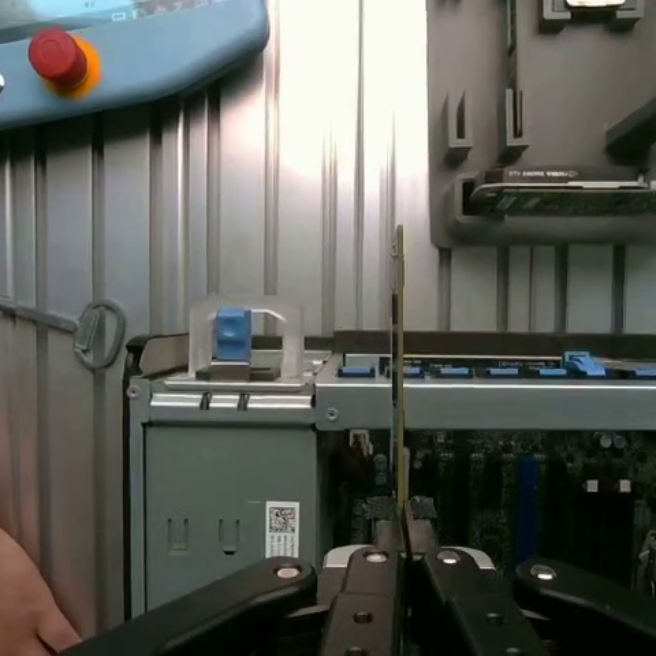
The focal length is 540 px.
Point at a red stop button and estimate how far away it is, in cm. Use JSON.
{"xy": [59, 60], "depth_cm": 30.5}
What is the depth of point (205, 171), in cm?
36.4
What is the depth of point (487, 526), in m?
0.354
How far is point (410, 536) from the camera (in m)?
0.122
